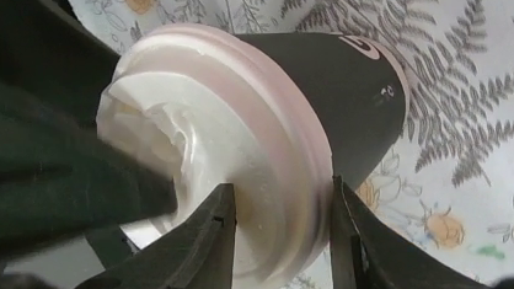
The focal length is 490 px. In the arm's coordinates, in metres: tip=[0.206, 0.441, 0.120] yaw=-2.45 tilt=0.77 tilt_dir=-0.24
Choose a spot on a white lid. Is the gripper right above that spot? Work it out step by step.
White lid: pixel (241, 124)
Going straight down, the gripper lands at: (395, 117)
Offset right in the image ≈ -0.003 m
Offset up in the image ≈ 0.025 m
Image right, in the arm's axes = (cos(yaw), sin(yaw)) = (cos(-2.45), sin(-2.45)) = (-0.770, -0.638)
Image up, in the arm's axes = (-sin(yaw), cos(yaw)) = (0.638, -0.770)
Move = offset right * image right + offset up * image up = -0.003 * (-0.770, -0.638) + 0.025 * (0.638, -0.770) = (0.018, -0.017) m
Target = tip + move = (0.206, 0.441) + (0.018, -0.017) = (0.224, 0.424) m
Distance to move = sqrt(0.018^2 + (-0.017)^2) = 0.025 m
Lined up (within 0.02 m)? 0.025 >= 0.02, so no
